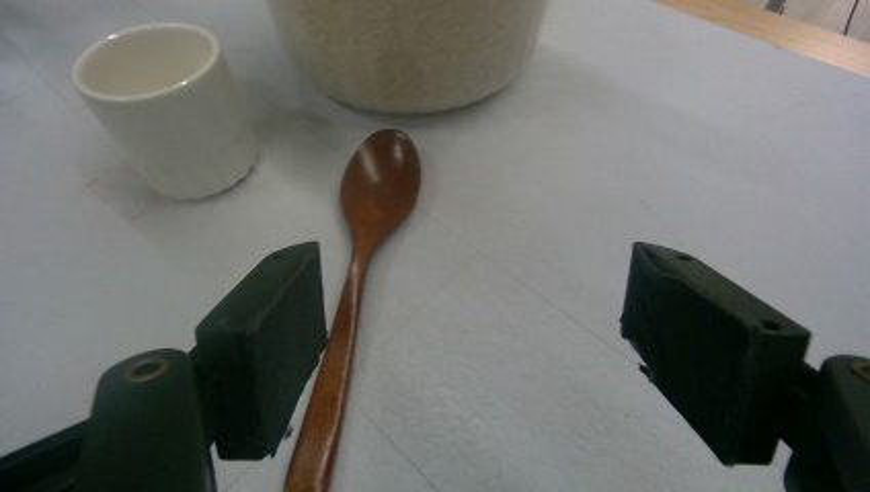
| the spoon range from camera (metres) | 0.210 |
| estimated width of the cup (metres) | 0.059 |
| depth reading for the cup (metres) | 0.191 |
